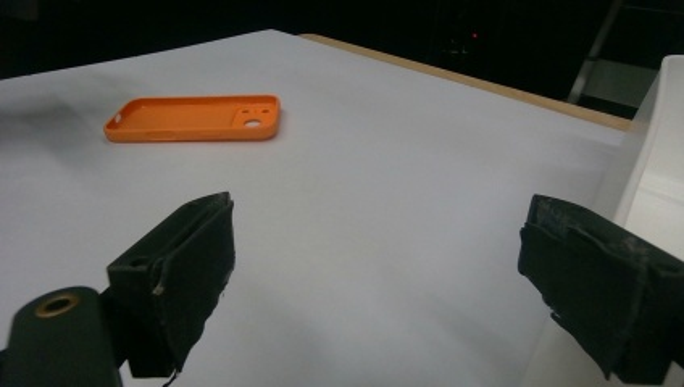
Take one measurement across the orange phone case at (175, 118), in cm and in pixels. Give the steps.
Real size ≈ 15.5 cm
Edges: (110, 120), (278, 117)
Size in the image = √((278 − 110)² + (120 − 117)²) = 168 px
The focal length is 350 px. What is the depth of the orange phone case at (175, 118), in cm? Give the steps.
Depth = focal length × real size / size in the image = 350 × 15.5 / 168 = 32.3 cm
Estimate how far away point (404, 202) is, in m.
0.256
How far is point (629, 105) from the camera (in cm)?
138.2
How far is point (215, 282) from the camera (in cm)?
7.9
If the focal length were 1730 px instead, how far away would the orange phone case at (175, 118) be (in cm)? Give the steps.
Depth = focal length × real size / size in the image = 1730 × 15.5 / 168 = 159.6 cm
